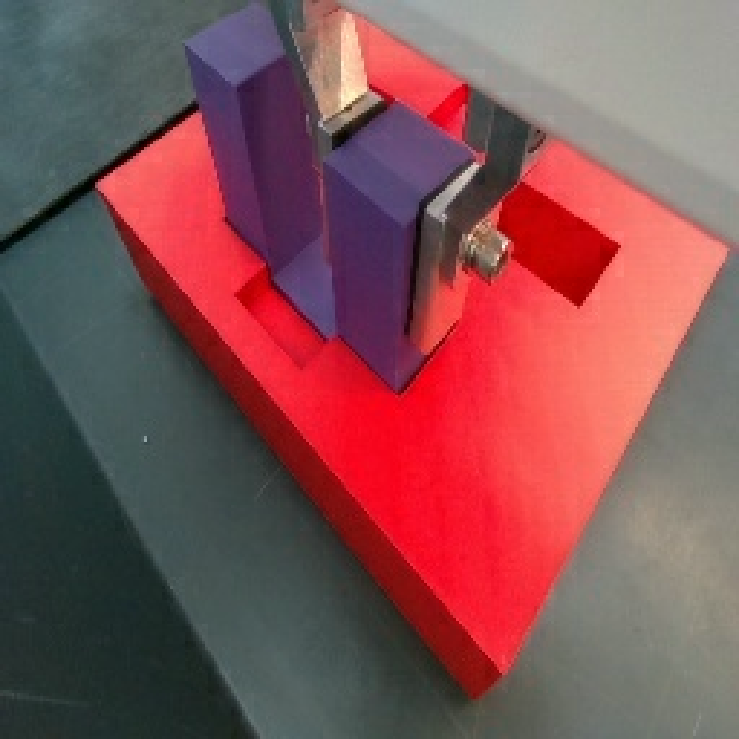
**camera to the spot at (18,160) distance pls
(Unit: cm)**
approximately 27.6 cm

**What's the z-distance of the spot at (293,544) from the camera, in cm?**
approximately 18.9 cm

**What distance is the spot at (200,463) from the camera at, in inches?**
approximately 8.1 in

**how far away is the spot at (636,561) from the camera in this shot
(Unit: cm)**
approximately 17.9 cm

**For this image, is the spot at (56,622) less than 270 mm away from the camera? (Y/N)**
Y

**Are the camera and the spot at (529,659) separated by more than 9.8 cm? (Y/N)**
Y

